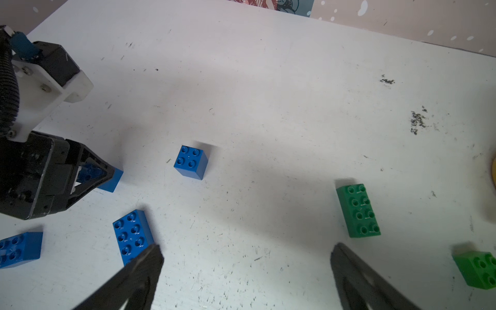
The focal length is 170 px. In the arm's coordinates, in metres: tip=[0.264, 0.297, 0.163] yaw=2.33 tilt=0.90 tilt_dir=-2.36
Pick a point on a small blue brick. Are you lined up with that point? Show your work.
Small blue brick: at (131, 228)
Going straight down, the gripper lands at: (250, 245)
Offset right in the picture ≈ -0.151 m
Offset up in the picture ≈ 0.018 m
Picture right, in the arm's axes = (cos(yaw), sin(yaw)) = (cos(2.33), sin(2.33)) = (-0.688, 0.725)
Picture up, in the arm's axes = (-sin(yaw), cos(yaw)) = (-0.725, -0.688)
Move = offset right × picture right + offset up × picture up = -0.151 × (-0.688, 0.725) + 0.018 × (-0.725, -0.688) = (0.091, -0.122) m
Target = tip + move = (0.264, 0.297) + (0.091, -0.122) = (0.355, 0.175) m
Length of the move = √(0.091² + (-0.122)²) = 0.152 m
Lined up (within 0.02 m)? 0.152 ≥ 0.02, so no
